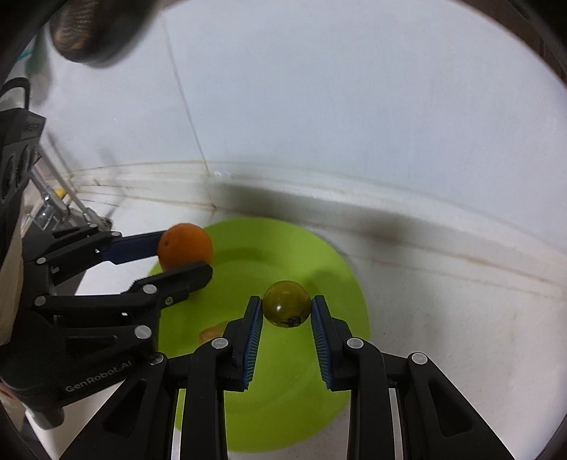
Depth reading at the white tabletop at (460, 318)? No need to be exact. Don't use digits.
sixteen centimetres
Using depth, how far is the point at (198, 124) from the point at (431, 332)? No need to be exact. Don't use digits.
thirty-one centimetres
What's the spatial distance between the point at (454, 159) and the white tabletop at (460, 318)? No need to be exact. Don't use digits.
sixteen centimetres
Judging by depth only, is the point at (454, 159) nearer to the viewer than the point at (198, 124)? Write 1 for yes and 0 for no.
1
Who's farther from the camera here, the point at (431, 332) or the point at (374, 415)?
the point at (431, 332)
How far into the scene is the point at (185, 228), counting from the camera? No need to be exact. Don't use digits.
fourteen centimetres
